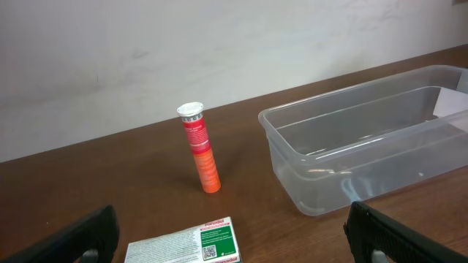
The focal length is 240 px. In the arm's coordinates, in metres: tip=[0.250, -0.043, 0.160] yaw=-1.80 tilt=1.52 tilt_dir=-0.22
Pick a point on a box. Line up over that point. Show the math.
Box: at (183, 245)
Spot straight below the gripper: below the image
Gap right in the image ≈ -0.077 m
Gap up in the image ≈ 0.094 m
Image right, in the arm's axes = (cos(yaw), sin(yaw)) = (cos(-1.80), sin(-1.80)) = (-0.227, -0.974)
Image up, in the arm's axes = (-sin(yaw), cos(yaw)) = (0.974, -0.227)
Move = gap right * image right + gap up * image up = -0.077 * (-0.227, -0.974) + 0.094 * (0.974, -0.227) = (0.109, 0.054) m
Target = tip + move = (0.250, -0.043) + (0.109, 0.054) = (0.359, 0.011) m
Distance to move = sqrt(0.109^2 + 0.054^2) = 0.122 m
Lined up before moving (within 0.02 m)? 0.122 >= 0.02, so no
